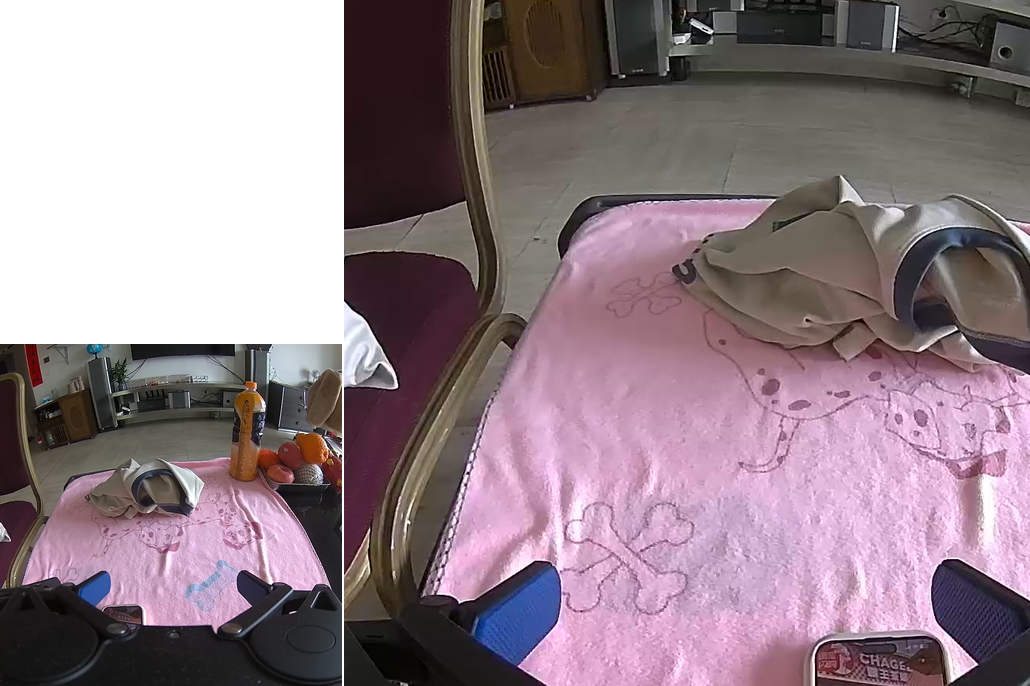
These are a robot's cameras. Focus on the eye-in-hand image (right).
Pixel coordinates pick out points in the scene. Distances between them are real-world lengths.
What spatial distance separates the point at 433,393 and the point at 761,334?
0.264 meters

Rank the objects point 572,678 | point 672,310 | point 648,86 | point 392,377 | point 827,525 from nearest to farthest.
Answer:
point 572,678 < point 827,525 < point 392,377 < point 672,310 < point 648,86

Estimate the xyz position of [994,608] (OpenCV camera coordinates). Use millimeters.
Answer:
(62, 53, 96)

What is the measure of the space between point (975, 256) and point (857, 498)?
185 millimetres

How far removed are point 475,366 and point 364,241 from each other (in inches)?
54.28

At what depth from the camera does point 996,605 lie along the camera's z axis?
95mm

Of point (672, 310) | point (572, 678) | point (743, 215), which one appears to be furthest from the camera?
point (743, 215)

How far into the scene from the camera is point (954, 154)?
159.8 cm

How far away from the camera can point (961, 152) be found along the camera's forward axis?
5.301 feet

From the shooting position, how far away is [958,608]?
0.366 feet

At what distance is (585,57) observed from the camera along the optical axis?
2.012 metres

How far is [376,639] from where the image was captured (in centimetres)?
7.7

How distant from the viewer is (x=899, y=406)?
393mm

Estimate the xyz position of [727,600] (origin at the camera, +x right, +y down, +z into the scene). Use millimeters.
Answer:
(21, 144, 301)

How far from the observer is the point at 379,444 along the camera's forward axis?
0.363 metres

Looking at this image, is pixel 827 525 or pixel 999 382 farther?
pixel 999 382

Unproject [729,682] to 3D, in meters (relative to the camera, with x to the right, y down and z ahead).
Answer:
(0.019, 0.176, 0.263)

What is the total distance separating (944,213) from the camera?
1.221ft

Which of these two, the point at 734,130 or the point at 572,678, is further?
the point at 734,130

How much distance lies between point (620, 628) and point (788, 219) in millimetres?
366

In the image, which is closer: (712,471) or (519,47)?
(712,471)

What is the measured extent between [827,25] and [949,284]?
6.622 feet

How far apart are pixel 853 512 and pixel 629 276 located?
0.305 metres
